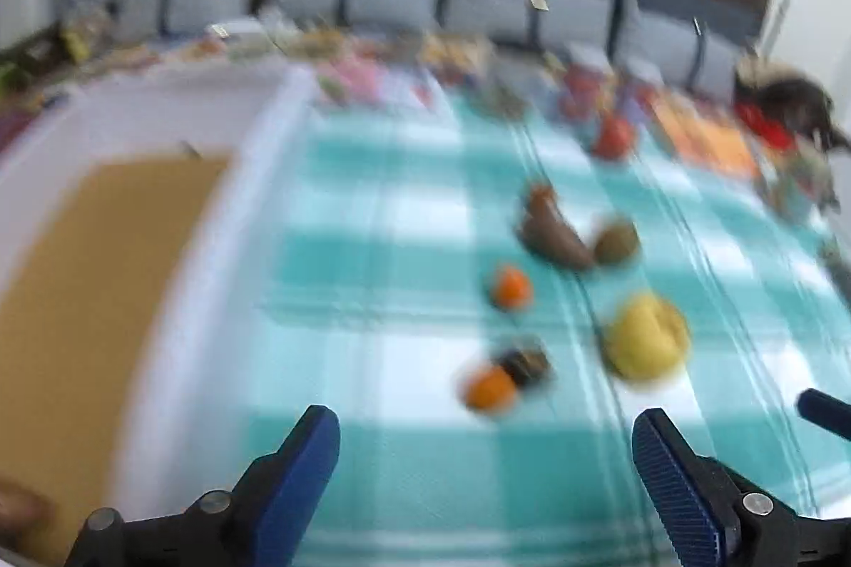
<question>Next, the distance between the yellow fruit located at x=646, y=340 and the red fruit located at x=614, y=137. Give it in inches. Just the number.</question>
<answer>13.5</answer>
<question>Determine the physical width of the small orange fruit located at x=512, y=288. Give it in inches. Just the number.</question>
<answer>1.3</answer>
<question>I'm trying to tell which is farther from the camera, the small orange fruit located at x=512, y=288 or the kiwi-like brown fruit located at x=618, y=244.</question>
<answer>kiwi-like brown fruit</answer>
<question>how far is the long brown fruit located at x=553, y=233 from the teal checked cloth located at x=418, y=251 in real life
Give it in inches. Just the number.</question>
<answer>4.6</answer>
